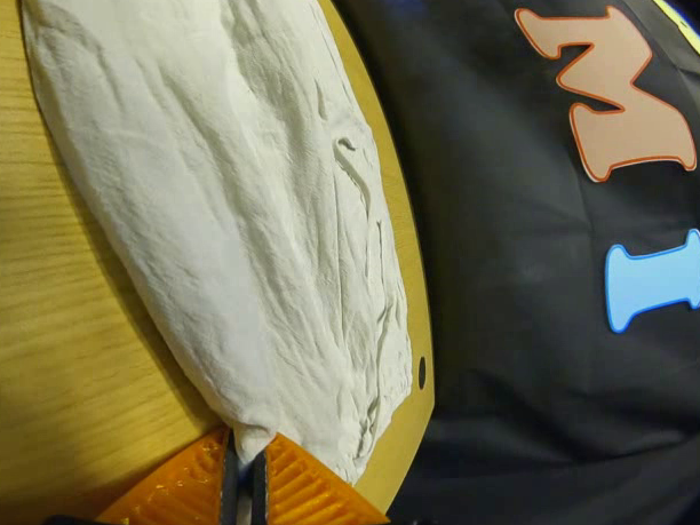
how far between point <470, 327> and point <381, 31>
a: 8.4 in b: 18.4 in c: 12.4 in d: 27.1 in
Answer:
d
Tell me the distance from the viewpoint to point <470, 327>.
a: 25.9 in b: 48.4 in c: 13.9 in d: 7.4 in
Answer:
a
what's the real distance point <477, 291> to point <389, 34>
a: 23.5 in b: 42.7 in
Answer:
a
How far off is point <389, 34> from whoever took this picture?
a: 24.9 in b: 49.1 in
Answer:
a
